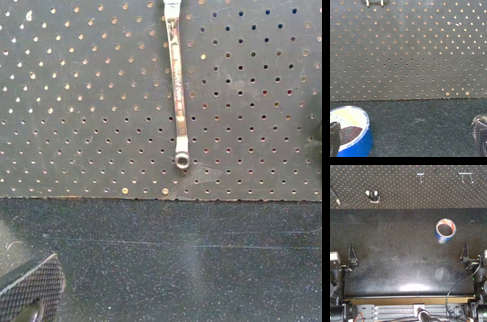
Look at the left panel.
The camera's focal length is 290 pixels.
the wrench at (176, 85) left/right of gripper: left
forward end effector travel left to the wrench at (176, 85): 242 millimeters
